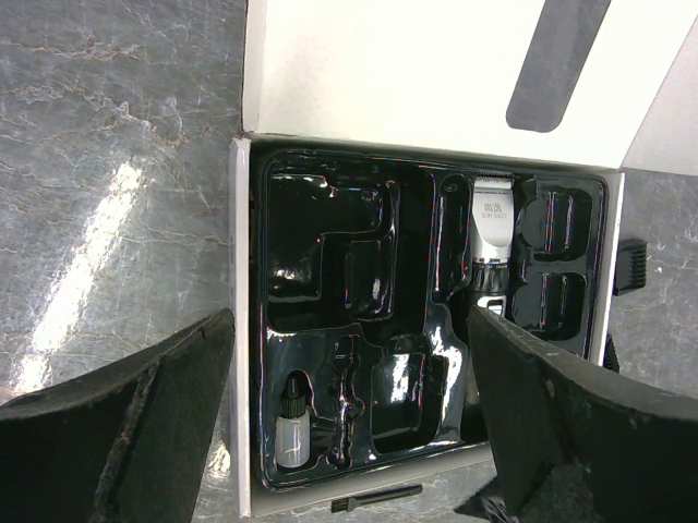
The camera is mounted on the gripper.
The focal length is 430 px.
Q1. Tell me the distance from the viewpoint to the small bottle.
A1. 24.4 cm

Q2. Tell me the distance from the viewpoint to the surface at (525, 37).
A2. 22.7 cm

